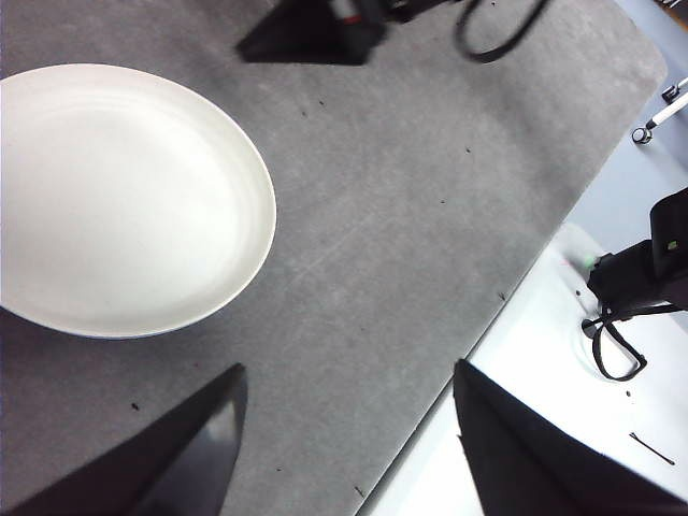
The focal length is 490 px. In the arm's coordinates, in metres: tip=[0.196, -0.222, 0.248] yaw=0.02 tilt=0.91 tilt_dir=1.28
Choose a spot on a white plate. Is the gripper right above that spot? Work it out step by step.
White plate: at (140, 210)
Going straight down, the gripper lands at: (227, 465)
Error right in the picture ≈ -0.079 m
Error up in the picture ≈ 0.150 m
Picture right, in the arm's axes = (cos(yaw), sin(yaw)) = (cos(0.02), sin(0.02)) = (1.000, 0.020)
Picture up, in the arm's axes = (-sin(yaw), cos(yaw)) = (-0.020, 1.000)
Move = error right × picture right + error up × picture up = -0.079 × (1.000, 0.020) + 0.150 × (-0.020, 1.000) = (-0.082, 0.148) m
New position = tip + move = (0.196, -0.222) + (-0.082, 0.148) = (0.114, -0.074) m
Distance to move = √((-0.082)² + 0.148²) = 0.169 m
Lined up (within 0.02 m)? 0.169 ≥ 0.02, so no
